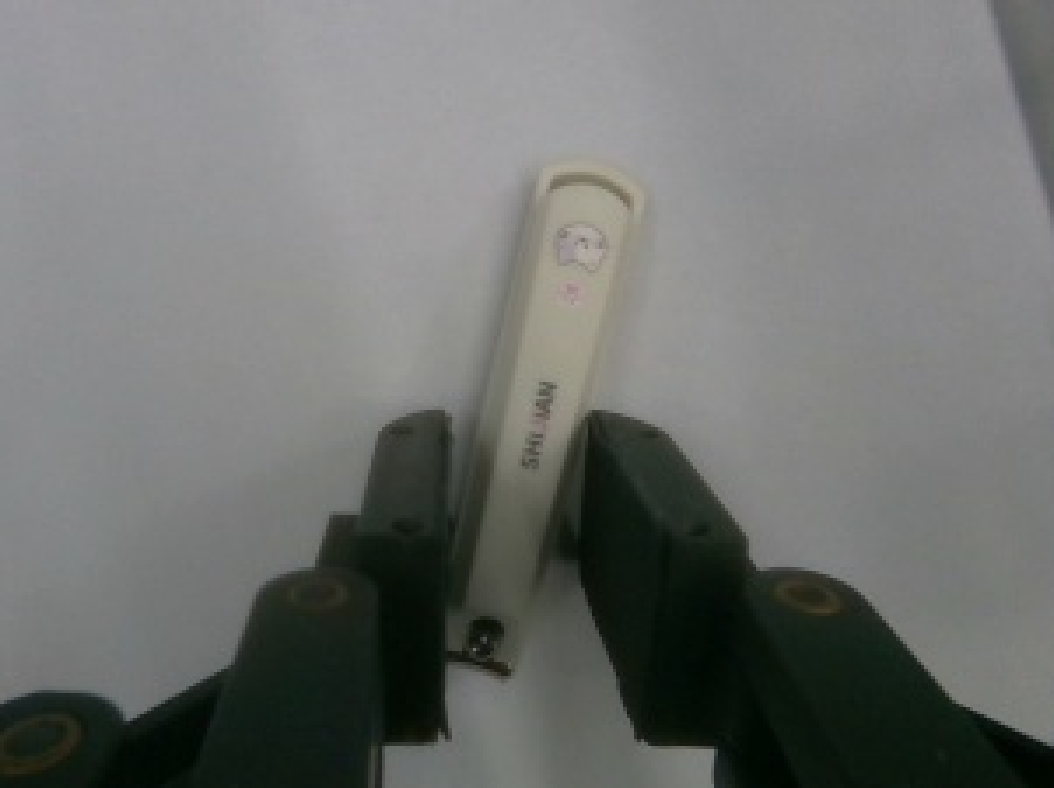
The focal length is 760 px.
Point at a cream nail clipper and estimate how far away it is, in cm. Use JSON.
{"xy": [569, 281], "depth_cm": 10.1}
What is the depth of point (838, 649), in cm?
5.7
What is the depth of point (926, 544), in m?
0.112
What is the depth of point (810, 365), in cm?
11.1
